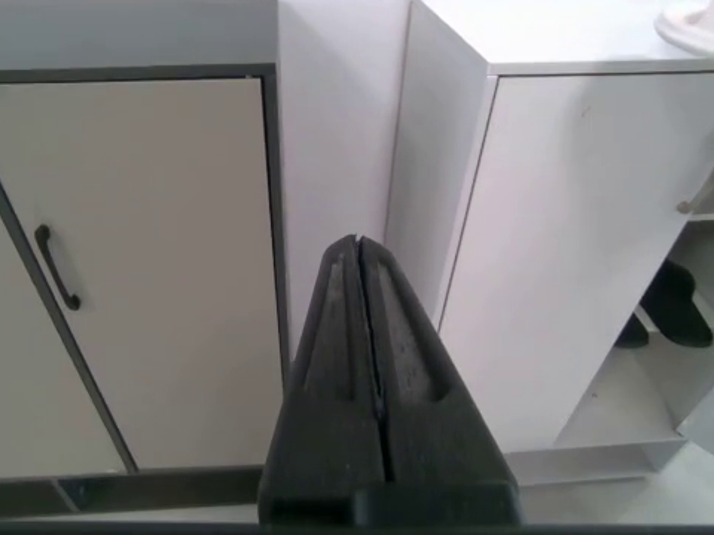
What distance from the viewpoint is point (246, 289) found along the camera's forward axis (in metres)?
0.515

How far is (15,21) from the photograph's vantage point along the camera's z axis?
44.9cm

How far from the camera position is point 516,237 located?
518mm

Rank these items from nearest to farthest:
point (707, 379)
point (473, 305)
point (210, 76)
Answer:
point (210, 76), point (473, 305), point (707, 379)

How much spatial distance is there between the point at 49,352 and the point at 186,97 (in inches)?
14.79

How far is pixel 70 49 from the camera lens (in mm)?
384

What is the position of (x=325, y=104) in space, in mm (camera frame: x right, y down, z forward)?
(-47, -230, 693)

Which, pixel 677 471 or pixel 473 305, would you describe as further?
pixel 677 471

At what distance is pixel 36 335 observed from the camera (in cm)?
53.0

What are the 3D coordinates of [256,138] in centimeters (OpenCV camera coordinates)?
(-8.5, -10.8, 40.6)

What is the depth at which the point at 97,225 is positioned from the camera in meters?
0.445

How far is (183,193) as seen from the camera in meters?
0.433

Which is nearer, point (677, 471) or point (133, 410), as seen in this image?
point (133, 410)

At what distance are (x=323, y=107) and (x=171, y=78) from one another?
0.350 m

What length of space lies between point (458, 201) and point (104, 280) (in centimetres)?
36.9

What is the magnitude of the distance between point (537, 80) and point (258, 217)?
26.6cm

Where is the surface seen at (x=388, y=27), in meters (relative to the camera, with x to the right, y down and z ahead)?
(0.040, -0.310, 0.637)

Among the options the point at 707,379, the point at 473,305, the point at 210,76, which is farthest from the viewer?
the point at 707,379

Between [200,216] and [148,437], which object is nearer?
[200,216]

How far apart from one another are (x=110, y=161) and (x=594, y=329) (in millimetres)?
595

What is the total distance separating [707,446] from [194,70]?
38.37 inches

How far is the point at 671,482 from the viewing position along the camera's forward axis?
38.83 inches

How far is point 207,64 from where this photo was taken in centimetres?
36.6
